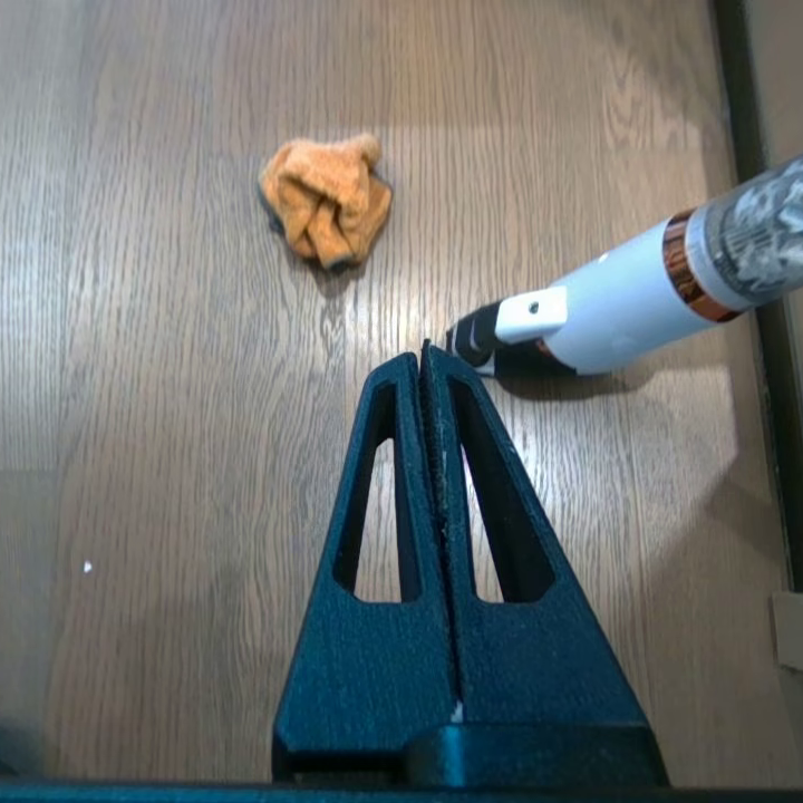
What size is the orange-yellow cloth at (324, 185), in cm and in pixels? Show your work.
Real size ~ 10.3 cm
Endpoints: (314, 142), (343, 262)
Size in the image = sqrt((343 - 314)**2 + (262 - 142)**2) = 123 px
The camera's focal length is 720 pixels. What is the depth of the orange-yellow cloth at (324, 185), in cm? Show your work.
Distance = focal length * real size / size in the image = 720 * 10.3 / 123 = 60.3 cm
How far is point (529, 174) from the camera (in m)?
0.69
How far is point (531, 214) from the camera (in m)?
0.68
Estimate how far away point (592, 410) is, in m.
0.64
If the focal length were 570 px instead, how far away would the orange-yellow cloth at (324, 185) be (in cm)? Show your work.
Distance = focal length * real size / size in the image = 570 * 10.3 / 123 = 47.7 cm
